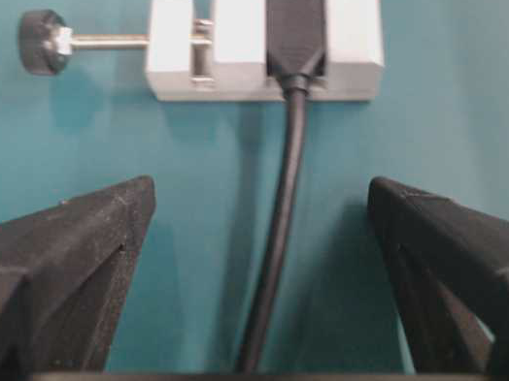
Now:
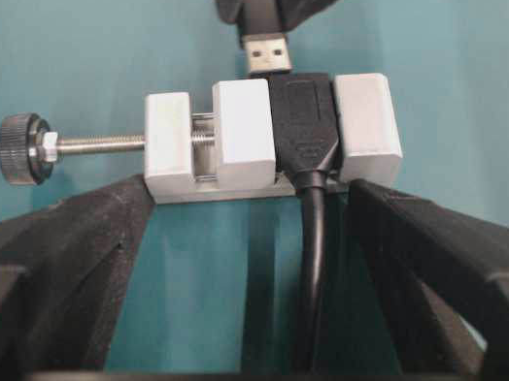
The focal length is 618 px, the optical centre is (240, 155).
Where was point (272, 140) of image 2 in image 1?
[263, 44]
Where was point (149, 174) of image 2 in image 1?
[151, 70]
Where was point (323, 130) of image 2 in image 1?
[310, 36]
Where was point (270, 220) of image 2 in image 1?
[260, 120]
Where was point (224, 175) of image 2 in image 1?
[218, 74]
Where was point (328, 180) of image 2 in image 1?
[314, 86]
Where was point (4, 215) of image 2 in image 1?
[23, 104]
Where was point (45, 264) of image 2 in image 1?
on the gripper
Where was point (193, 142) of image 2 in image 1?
[193, 44]
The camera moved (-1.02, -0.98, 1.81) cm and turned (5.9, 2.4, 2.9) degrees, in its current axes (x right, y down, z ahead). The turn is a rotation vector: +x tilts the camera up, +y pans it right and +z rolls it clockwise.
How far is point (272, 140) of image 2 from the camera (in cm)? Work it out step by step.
Same point in image 1: (263, 44)
Lens distortion: small
Corrected for the turn = (263, 44) rotated by (-5.9, -2.4, -2.9) degrees = (233, 108)
Parallax in x = 233 - 272 = -39 px
Pixels from centre = 233 - 240 = -7 px
Depth = (focal length · move right - pixels from centre · move ahead) / parallax = (618 · (-1.02) - (-7) · 1.81) / (-39) = (-630.36 - (-12.67)) / (-39) = -617.69 / (-39) = 15.8 cm
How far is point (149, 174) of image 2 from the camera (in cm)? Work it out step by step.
Same point in image 1: (151, 70)
Lens distortion: small
Corrected for the turn = (151, 70) rotated by (-5.9, -2.4, -2.9) degrees = (123, 139)
Parallax in y = 139 - 174 = -35 px
Pixels from centre = 139 - 155 = -16 px
Depth = (focal length · move down - pixels from centre · move ahead) / parallax = (618 · (-0.98) - (-16) · 1.81) / (-35) = (-605.64 - (-28.96)) / (-35) = -576.68 / (-35) = 16.5 cm
